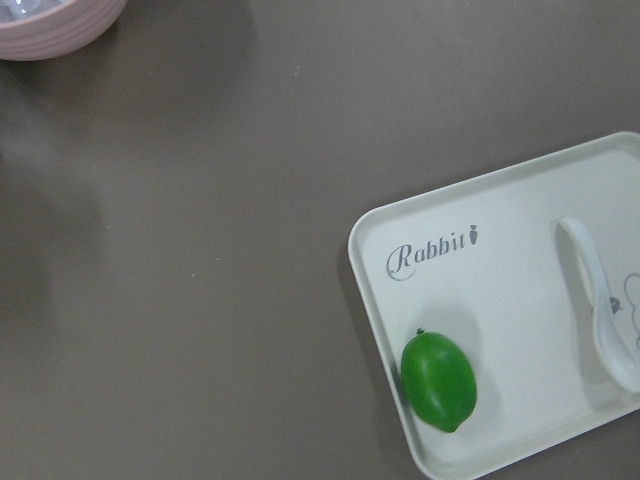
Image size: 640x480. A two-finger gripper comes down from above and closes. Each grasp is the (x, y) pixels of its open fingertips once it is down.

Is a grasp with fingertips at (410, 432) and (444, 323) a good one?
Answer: Yes

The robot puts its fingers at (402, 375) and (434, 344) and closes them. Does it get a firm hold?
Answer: No

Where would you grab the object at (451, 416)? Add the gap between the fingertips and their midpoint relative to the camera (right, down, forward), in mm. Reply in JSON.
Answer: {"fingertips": [[418, 320], [447, 434]], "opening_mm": 88, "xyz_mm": [87, 103, 360]}

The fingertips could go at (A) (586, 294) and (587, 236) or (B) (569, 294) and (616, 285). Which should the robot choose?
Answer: B

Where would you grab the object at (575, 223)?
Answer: [[573, 289], [611, 283]]

